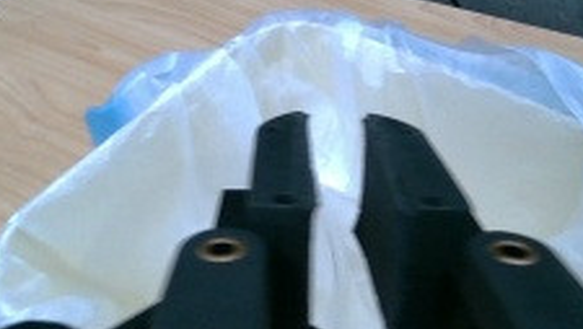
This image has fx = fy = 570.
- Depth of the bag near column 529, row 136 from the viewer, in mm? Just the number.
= 191
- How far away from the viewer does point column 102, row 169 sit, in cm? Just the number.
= 19.5
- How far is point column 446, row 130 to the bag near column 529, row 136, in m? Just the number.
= 0.031
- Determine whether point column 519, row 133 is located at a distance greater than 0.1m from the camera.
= Yes
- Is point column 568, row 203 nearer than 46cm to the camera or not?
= Yes
